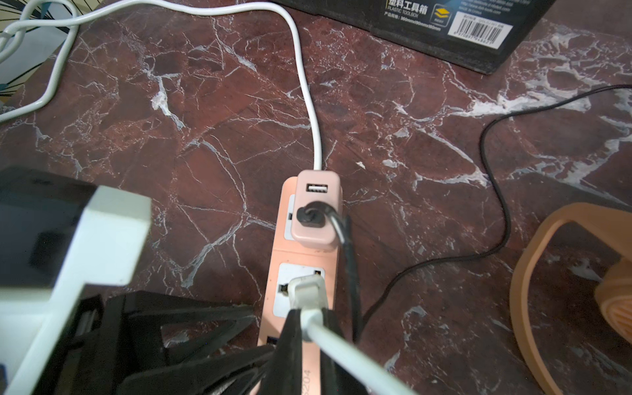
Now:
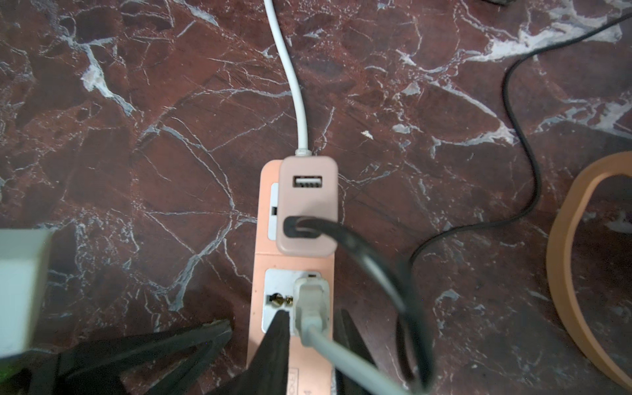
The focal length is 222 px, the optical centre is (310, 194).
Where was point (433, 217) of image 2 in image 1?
[409, 240]
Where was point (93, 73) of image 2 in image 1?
[160, 97]
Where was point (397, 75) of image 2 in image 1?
[391, 121]
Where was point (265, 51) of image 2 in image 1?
[288, 93]
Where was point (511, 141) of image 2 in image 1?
[484, 184]
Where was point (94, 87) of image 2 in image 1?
[158, 107]
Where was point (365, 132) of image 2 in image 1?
[359, 163]
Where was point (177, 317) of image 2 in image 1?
[186, 293]
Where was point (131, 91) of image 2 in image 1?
[184, 112]
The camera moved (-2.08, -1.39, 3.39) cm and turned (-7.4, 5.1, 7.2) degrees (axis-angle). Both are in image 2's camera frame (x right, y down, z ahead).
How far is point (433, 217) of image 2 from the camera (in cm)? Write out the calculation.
Match in image 1: (409, 240)
Lens distortion: small
Without the rotation = (409, 240) rotated by (7.4, -5.1, -7.2) degrees = (388, 199)
Parallax in x = 388 - 433 = -45 px
Pixels from centre = 388 - 310 = 78 px
Depth = (focal length * move right - pixels from centre * move ahead) / parallax = (222 * (-2.08) - 78 * 3.39) / (-45) = (-461.76 - 264.42) / (-45) = -726.18 / (-45) = 16.1 cm
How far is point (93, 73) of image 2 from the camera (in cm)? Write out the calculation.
Match in image 1: (160, 97)
Lens distortion: small, but non-square pixels can throw off triangulation
Depth by eye ~ 20.4 cm
